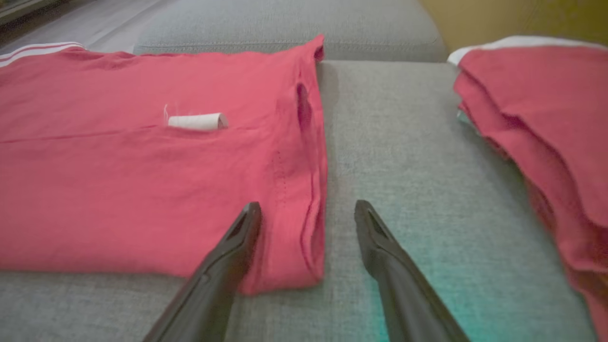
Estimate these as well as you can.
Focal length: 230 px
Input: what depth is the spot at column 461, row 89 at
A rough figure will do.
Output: 5 in.
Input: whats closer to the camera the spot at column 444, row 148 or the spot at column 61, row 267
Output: The spot at column 61, row 267.
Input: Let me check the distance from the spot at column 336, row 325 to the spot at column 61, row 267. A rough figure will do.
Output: 4 in.
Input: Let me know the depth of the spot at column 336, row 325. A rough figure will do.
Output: 3 in.
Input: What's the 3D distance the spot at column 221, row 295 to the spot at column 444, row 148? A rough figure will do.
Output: 5 in.
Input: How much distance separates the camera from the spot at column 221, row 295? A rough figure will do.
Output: 3 in.
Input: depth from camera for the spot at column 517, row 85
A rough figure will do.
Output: 5 in.
